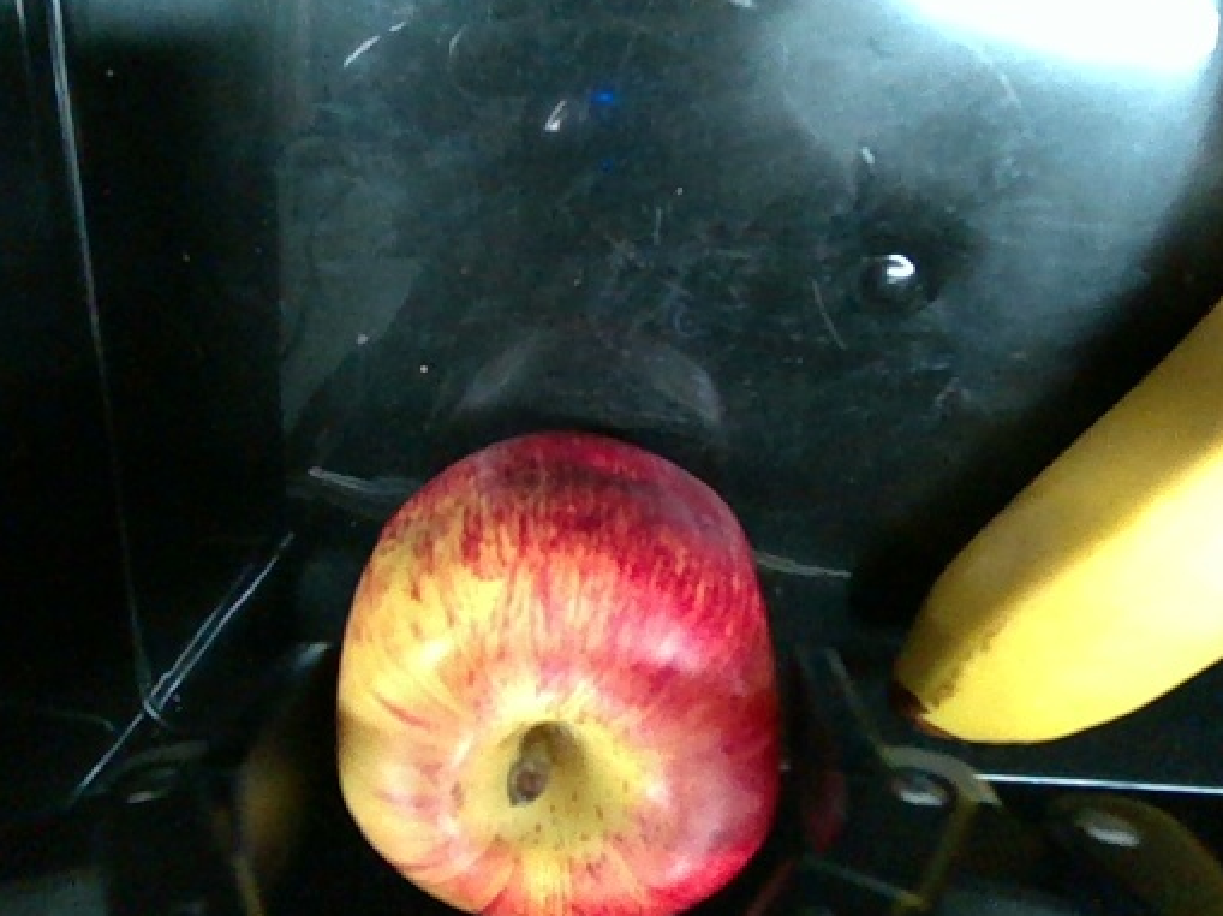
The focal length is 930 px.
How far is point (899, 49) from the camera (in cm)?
15.7
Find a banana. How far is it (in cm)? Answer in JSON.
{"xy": [1219, 496], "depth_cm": 14.0}
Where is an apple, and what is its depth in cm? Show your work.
Position in the image: (556, 693)
Edge pixels: (339, 680), (774, 680)
Size in the image = 774 − 339 = 435 px
Real size ≈ 6.0 cm
Depth = focal length × real size ÷ size in the image = 930 × 6.0 ÷ 435 = 12.8 cm
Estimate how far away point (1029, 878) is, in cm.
10.2
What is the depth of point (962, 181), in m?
0.16
